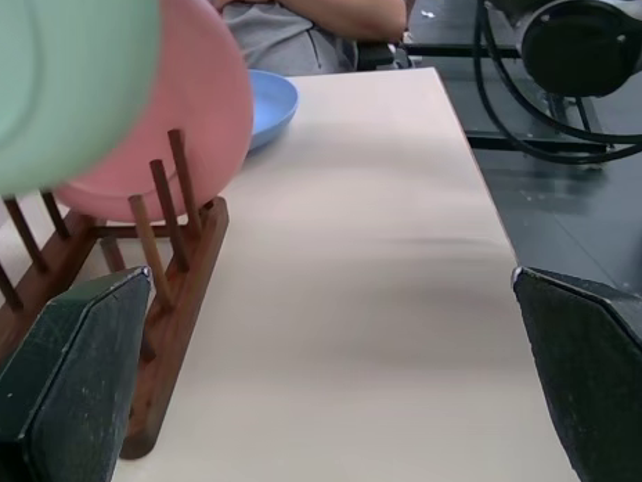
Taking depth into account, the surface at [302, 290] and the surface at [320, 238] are 2 inches apart.
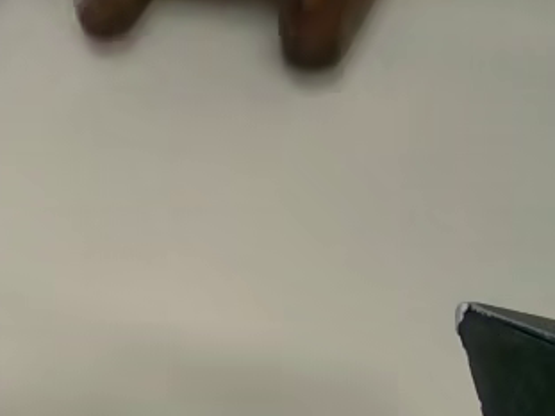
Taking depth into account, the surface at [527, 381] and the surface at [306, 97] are 7 inches apart.
